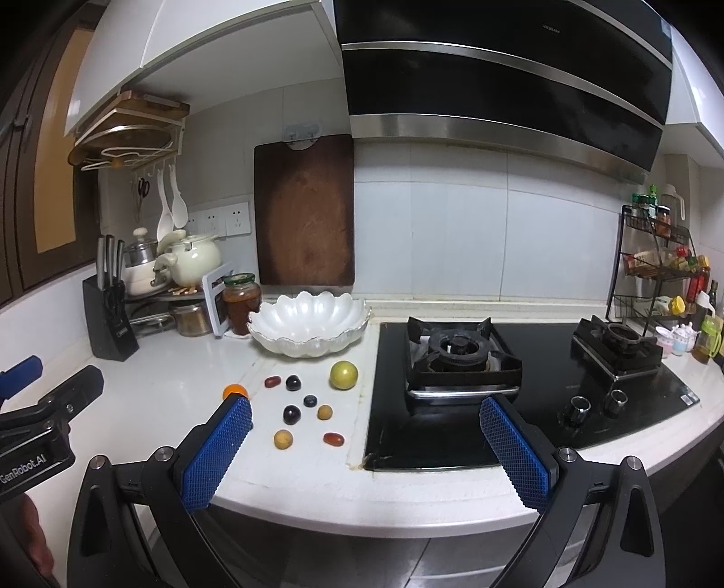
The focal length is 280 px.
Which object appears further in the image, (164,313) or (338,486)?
(164,313)

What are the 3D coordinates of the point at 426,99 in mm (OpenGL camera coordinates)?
(124, 432, -440)

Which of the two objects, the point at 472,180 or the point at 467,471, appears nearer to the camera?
the point at 467,471

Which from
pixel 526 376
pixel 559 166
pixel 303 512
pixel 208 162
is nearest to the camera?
pixel 303 512

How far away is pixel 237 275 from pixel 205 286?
0.316ft

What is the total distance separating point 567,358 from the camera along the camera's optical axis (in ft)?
1.63

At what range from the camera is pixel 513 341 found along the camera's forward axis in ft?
1.95

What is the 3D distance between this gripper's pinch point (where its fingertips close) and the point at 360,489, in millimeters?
234

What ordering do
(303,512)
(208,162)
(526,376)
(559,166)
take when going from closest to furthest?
1. (303,512)
2. (526,376)
3. (559,166)
4. (208,162)

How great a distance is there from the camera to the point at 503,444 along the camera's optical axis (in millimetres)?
83

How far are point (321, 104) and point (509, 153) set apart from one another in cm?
50.0

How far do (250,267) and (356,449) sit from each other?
61.4 cm

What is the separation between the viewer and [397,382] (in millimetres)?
479

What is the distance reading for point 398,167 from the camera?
62.2cm

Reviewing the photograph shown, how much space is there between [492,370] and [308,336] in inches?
16.34

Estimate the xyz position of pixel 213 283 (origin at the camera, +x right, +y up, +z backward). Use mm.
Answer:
(-387, 70, -635)

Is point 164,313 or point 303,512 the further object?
point 164,313

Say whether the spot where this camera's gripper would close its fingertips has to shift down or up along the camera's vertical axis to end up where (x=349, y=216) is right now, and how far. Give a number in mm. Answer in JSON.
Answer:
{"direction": "up", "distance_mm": 265}

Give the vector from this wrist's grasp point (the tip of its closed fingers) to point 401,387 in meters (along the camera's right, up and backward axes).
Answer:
(0.060, -0.096, -0.337)

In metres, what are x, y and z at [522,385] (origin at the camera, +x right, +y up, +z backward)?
(0.284, -0.136, -0.437)

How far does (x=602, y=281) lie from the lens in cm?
65.5

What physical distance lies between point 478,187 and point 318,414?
24.72 inches

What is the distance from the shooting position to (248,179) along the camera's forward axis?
66.1cm

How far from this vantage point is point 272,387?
47.5 centimetres

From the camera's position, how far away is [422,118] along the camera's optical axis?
0.47 meters

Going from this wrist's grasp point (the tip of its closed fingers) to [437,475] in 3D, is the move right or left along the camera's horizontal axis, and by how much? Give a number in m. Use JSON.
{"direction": "right", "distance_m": 0.088}

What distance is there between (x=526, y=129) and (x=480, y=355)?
505mm
